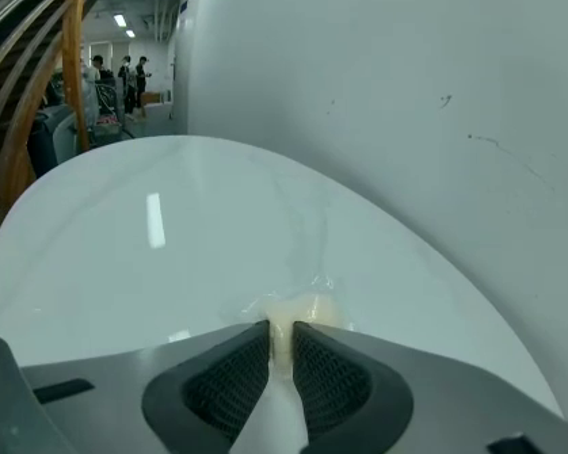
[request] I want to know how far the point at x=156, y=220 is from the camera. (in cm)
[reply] 24.2
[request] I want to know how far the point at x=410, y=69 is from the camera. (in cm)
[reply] 26.5
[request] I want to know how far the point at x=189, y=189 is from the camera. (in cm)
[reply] 30.8
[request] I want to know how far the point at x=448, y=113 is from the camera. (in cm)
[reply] 23.8
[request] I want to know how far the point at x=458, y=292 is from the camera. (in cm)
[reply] 23.2
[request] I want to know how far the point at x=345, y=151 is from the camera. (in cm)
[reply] 43.1
